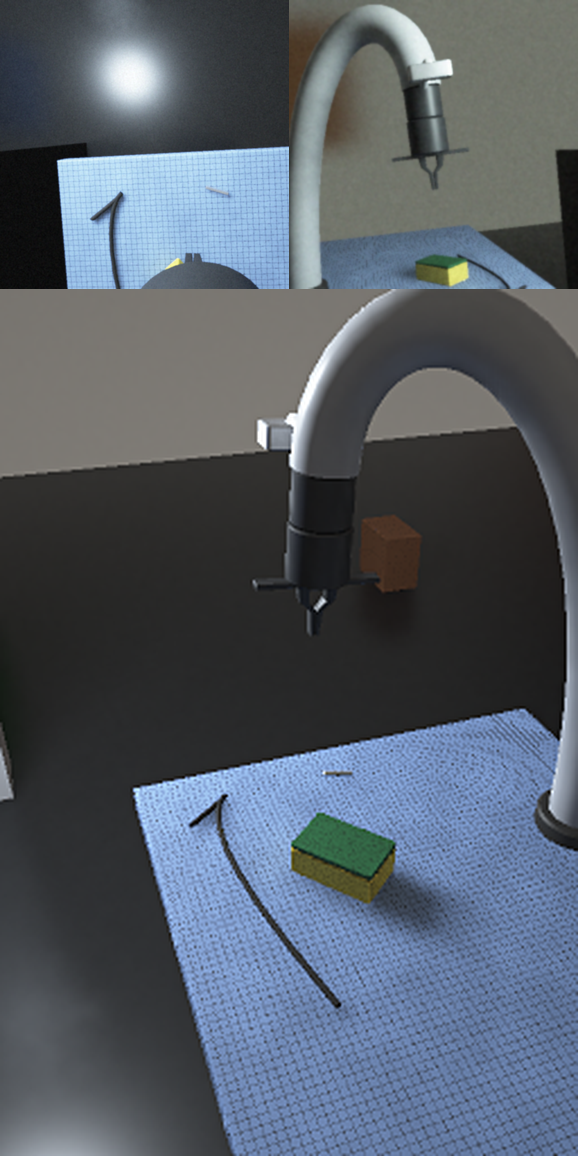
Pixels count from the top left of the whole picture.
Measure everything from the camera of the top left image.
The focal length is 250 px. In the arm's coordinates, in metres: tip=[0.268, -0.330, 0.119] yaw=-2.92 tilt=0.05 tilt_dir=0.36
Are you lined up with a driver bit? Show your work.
Driver bit: pixel (217, 190)
Going straight down, the gripper lands at: (192, 191)
Error right in the picture ~ 0.035 m
Error up in the picture ~ 0.004 m
Picture right, in the arm's axes = (cos(yaw), sin(yaw)) = (cos(-2.92), sin(-2.92)) = (-0.976, -0.220)
Picture up, in the arm's axes = (-sin(yaw), cos(yaw)) = (0.220, -0.976)
Move = error right * picture right + error up * picture up = 0.035 * (-0.976, -0.220) + 0.004 * (0.220, -0.976) = (-0.033, -0.012) m
New position = tip + move = (0.268, -0.330) + (-0.033, -0.012) = (0.235, -0.342) m
Length of the move = sqrt((-0.033)**2 + (-0.012)**2) = 0.035 m
Lined up (within 0.02 m)? 0.035 >= 0.02, so no
